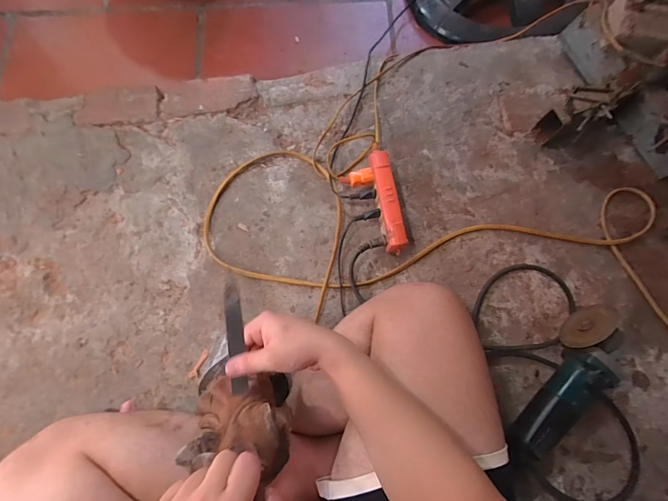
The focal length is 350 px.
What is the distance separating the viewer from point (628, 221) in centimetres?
63.5

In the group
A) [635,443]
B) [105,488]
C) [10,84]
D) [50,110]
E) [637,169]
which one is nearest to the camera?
[105,488]

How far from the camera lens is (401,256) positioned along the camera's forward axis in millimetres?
666

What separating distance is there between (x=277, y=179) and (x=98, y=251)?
1.249 ft

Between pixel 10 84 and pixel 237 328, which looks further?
pixel 10 84

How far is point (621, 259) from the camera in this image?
0.621m

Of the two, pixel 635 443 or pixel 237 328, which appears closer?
pixel 237 328

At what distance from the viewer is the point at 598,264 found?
63.4cm

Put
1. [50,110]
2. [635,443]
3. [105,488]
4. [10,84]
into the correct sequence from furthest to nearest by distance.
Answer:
[10,84] → [50,110] → [635,443] → [105,488]

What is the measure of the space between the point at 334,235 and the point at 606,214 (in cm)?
50.7

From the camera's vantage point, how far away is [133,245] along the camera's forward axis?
0.688m

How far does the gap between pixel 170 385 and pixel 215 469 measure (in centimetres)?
40.4

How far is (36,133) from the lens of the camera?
0.719 metres

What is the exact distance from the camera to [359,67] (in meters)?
0.753

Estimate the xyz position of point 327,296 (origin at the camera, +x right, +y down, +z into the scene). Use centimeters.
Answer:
(-1.2, 8.8, 65.9)

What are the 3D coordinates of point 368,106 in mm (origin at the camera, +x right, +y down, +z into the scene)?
(73, -300, 723)

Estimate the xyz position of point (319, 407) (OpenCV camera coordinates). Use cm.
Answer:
(-2.1, 22.1, 48.9)

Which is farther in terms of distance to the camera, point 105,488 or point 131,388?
point 131,388

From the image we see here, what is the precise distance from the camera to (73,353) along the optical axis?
2.090 feet

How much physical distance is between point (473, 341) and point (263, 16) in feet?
2.992

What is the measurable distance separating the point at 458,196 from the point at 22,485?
743 millimetres

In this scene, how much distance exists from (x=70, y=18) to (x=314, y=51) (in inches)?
25.16

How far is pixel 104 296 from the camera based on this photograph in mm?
664
